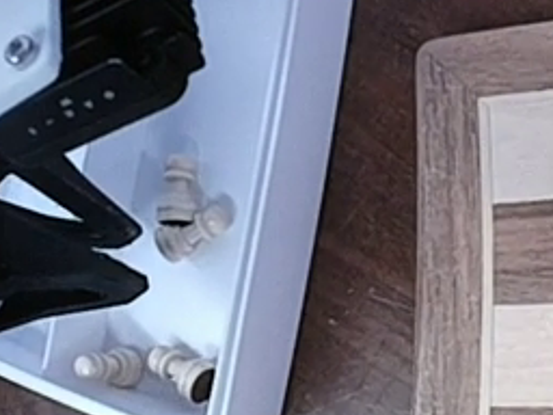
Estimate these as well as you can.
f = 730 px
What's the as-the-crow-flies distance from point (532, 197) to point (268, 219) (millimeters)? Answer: 83 mm
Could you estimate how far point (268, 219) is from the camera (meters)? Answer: Looks like 0.235 m.
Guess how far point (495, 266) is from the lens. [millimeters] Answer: About 208 mm from the camera.
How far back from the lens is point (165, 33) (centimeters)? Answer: I'd say 15.2 cm.
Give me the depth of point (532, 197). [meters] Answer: Looks like 0.206 m.
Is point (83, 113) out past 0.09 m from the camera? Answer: Yes
